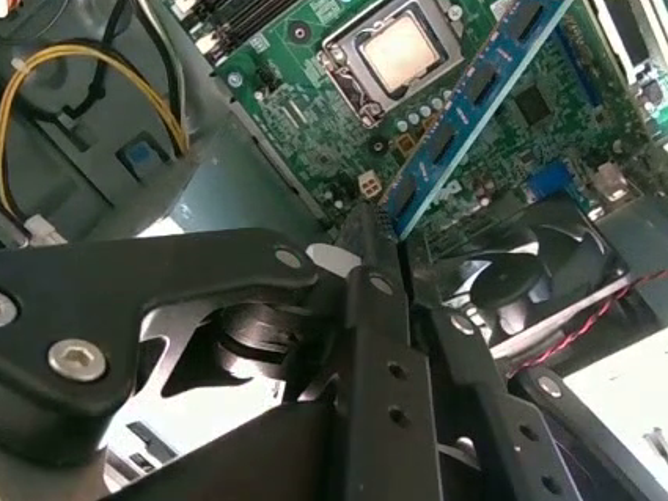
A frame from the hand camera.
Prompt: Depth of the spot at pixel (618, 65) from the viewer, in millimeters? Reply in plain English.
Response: The z-distance from the camera to the spot at pixel (618, 65) is 270 mm.

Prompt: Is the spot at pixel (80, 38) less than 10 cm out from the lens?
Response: No

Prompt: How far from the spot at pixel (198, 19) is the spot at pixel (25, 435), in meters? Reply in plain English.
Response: A string stretched from the spot at pixel (25, 435) to the spot at pixel (198, 19) would measure 0.29 m.

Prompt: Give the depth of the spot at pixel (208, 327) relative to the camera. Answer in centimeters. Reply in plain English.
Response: In this image, the depth of the spot at pixel (208, 327) is roughly 11 cm.

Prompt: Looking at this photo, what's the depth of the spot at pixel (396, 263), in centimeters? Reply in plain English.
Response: The spot at pixel (396, 263) is at a depth of 15 cm.

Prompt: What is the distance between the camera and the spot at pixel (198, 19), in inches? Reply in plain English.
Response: The camera is separated from the spot at pixel (198, 19) by 13 in.

